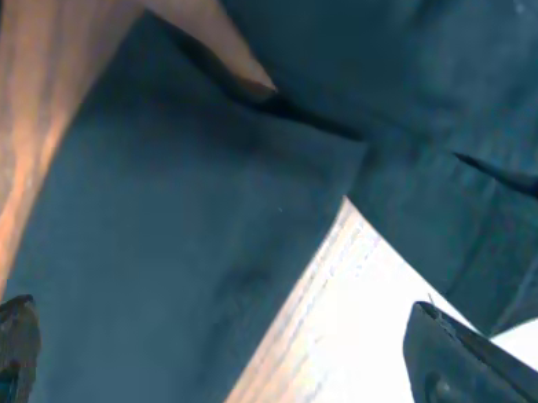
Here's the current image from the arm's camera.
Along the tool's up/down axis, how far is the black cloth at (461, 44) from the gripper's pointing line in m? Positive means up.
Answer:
0.047
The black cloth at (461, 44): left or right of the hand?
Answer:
right
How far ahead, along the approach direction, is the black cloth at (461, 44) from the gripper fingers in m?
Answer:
0.090
